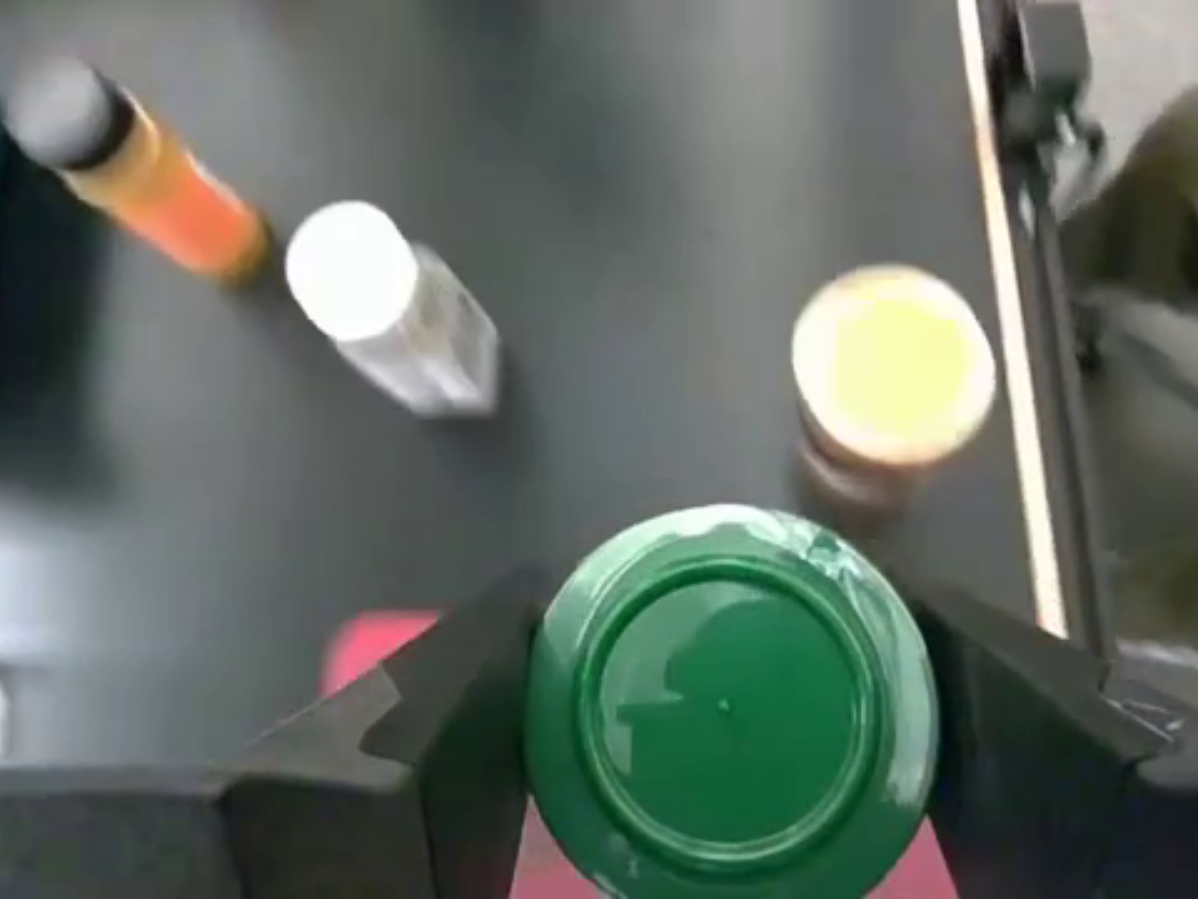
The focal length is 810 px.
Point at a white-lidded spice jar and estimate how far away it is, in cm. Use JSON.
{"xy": [378, 290], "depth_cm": 29.1}
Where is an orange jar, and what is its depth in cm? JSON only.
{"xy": [78, 123], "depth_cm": 32.9}
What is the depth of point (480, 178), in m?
0.425
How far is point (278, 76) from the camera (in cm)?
46.1
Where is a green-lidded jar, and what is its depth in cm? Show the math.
Position in the image: (732, 707)
Edges: (530, 701), (934, 701)
Size in pixels = 934 - 530 = 404 px
True size ≈ 4.4 cm
Distance = focal length · true size / size in pixels = 810 · 4.4 / 404 = 8.8 cm
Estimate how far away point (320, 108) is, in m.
0.451
